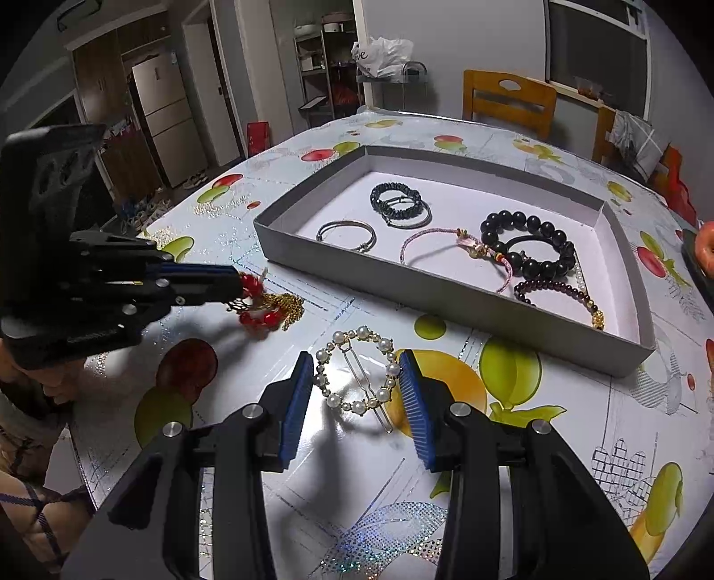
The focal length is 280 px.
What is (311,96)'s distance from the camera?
2.153 meters

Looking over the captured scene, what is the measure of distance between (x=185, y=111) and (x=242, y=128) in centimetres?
107.7

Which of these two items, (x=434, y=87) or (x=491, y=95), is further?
(x=434, y=87)

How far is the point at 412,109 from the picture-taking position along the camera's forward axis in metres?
1.210

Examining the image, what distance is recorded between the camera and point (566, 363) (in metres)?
0.129

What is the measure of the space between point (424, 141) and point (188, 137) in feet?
11.085

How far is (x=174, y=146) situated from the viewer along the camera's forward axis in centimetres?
239.6

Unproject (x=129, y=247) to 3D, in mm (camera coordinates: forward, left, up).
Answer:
(136, 150, 30)

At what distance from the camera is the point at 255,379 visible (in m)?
0.149

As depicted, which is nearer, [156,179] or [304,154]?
[304,154]

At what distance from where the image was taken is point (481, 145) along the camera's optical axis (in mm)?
387

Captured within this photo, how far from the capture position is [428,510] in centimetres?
9.2

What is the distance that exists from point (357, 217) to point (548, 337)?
18.8 centimetres

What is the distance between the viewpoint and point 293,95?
6.683 ft

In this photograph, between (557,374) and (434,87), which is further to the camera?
(434,87)

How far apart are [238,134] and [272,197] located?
10.635ft

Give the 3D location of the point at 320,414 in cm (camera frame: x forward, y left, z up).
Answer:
(13.2, 1.7, -6.3)

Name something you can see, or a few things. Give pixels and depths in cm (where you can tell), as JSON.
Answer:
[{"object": "round pearl hair clip", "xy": [357, 375], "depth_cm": 14.4}, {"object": "grey tray", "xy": [446, 292], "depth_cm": 14.5}, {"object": "silver bangle", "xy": [346, 234]}, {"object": "black bead bracelet", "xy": [529, 243]}]
